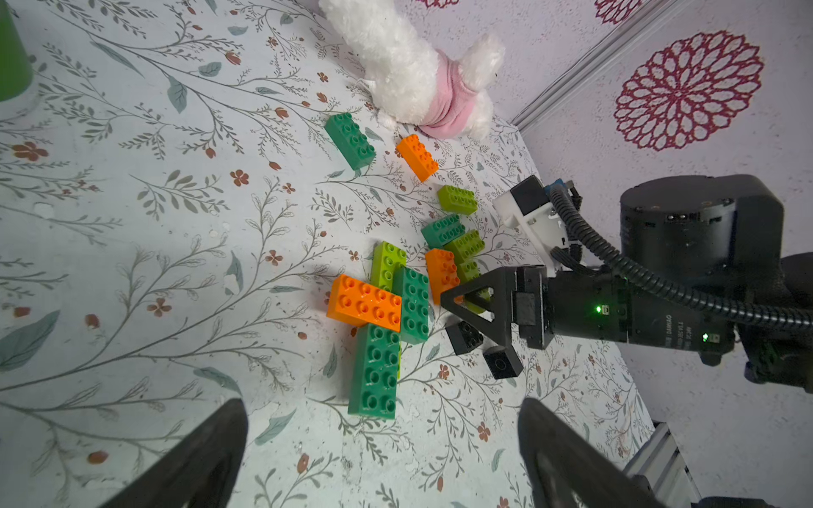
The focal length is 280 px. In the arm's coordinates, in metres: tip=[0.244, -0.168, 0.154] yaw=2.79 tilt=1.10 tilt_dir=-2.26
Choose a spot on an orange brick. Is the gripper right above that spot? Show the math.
Orange brick: at (365, 304)
Spot straight below the gripper: (272, 421)
Gap right in the picture: about 0.050 m
Gap up in the picture: about 0.080 m
Picture right, in the arm's axes = (cos(yaw), sin(yaw)) = (cos(2.79), sin(2.79)) = (-0.939, 0.344)
Picture up, in the arm's axes = (-sin(yaw), cos(yaw)) = (-0.344, -0.939)
Move = gap right * picture right + gap up * picture up = 0.050 * (-0.939, 0.344) + 0.080 * (-0.344, -0.939) = (-0.074, -0.058) m
New position = tip + move = (0.244, -0.168) + (-0.074, -0.058) = (0.170, -0.226) m
Length of the move = sqrt((-0.074)^2 + (-0.058)^2) = 0.094 m
Lined up (within 0.02 m)? 0.094 >= 0.02, so no
